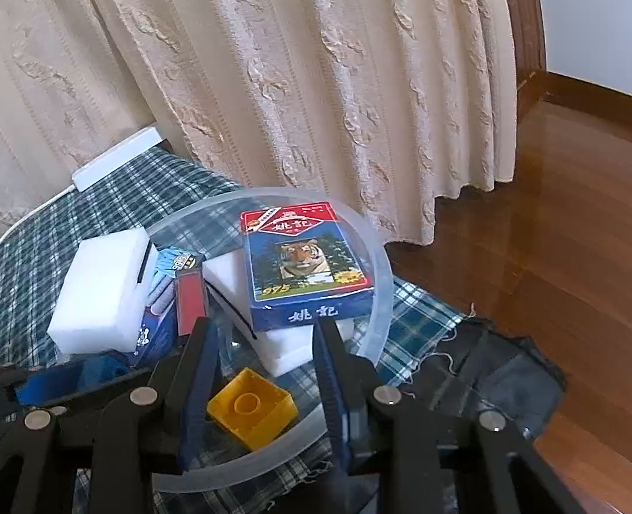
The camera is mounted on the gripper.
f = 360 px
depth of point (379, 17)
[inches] 26.4
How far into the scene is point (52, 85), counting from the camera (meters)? 0.419
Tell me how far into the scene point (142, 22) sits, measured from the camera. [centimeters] 44.0
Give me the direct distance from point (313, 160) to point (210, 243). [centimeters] 53.7
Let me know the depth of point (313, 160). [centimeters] 79.0
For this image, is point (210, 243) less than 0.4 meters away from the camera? Yes.
